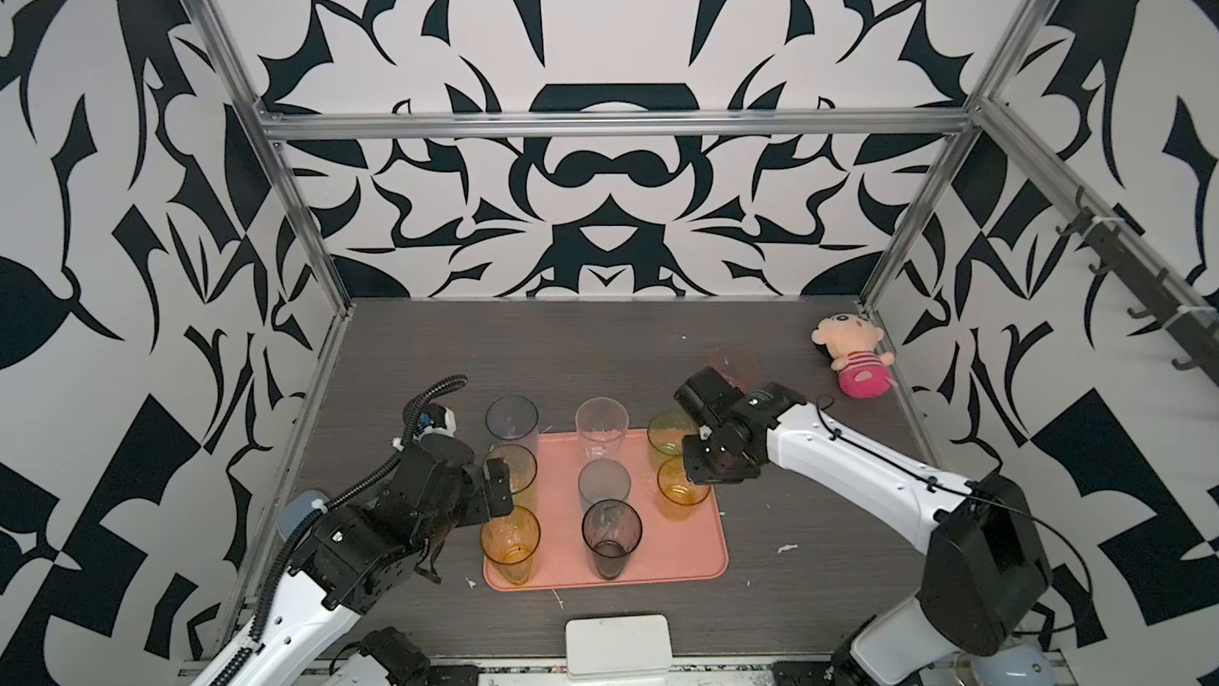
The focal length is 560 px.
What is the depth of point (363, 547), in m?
0.479
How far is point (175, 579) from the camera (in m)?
0.773
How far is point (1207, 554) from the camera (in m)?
0.605
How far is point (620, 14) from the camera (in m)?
0.842
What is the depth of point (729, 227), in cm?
115.8
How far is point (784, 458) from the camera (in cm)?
59.1
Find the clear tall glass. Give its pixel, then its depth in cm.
(598, 422), 88.2 cm
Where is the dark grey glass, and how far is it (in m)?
(611, 534), 0.859 m
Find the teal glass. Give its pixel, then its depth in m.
(599, 479), 0.844 m
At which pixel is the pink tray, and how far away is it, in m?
(603, 518), 0.792 m
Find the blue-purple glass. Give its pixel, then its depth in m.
(511, 418), 0.880 m
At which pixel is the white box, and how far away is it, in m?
(602, 646), 0.753 m
